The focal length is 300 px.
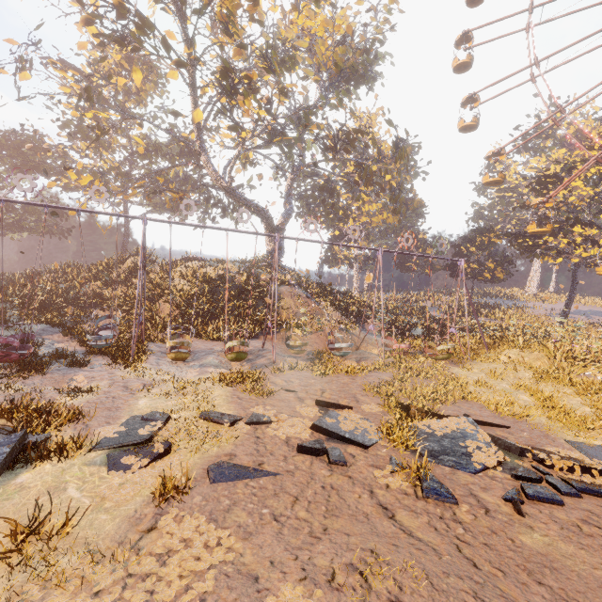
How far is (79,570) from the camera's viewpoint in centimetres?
379

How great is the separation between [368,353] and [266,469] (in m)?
12.9

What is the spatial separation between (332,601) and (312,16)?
2436 centimetres

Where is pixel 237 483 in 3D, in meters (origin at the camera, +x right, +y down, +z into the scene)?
(-1.24, 3.57, 5.88)

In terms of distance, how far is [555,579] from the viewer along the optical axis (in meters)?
4.45

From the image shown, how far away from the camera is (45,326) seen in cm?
1608

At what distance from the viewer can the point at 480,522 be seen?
5.43m

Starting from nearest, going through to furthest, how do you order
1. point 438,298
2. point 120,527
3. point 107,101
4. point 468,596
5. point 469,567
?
point 468,596 → point 469,567 → point 120,527 → point 107,101 → point 438,298

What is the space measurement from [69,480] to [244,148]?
30928mm

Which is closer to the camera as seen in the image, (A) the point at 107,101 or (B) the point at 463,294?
(A) the point at 107,101

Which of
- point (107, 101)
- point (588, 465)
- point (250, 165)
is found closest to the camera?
point (588, 465)

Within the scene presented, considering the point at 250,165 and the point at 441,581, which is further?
the point at 250,165

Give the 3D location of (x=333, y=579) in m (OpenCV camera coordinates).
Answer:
(0.41, 3.56, 3.85)

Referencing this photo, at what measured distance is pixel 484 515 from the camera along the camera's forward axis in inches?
221

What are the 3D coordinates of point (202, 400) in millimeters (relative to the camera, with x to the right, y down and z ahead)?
(-3102, 3132, 9500)

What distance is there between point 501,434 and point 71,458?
11094 millimetres

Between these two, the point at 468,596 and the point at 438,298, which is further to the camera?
the point at 438,298

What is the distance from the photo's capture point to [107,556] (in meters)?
4.13

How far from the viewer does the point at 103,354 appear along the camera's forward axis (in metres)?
13.3

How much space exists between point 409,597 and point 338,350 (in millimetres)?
14319

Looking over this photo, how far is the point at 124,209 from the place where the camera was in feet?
147

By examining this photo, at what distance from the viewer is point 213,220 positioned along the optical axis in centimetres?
3244

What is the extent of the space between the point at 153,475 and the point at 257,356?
989 cm
